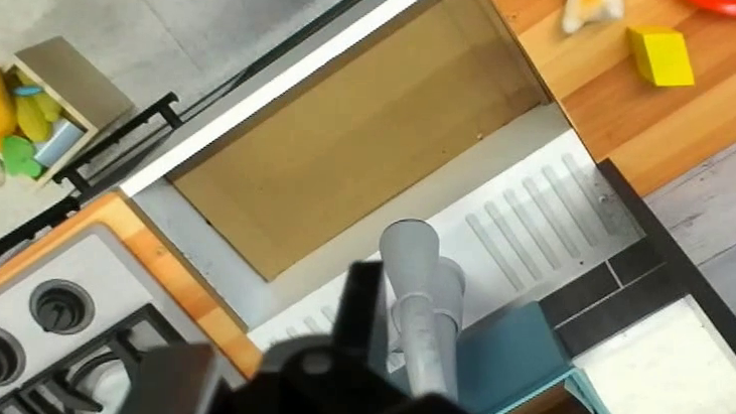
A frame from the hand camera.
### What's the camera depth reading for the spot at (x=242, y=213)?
27.8 inches.

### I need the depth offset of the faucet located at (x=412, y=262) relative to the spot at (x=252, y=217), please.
-10.8 inches.

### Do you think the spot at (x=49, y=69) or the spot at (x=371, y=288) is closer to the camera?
The spot at (x=371, y=288).

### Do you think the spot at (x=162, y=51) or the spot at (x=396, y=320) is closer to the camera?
The spot at (x=396, y=320).

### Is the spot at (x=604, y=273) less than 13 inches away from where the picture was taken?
No.

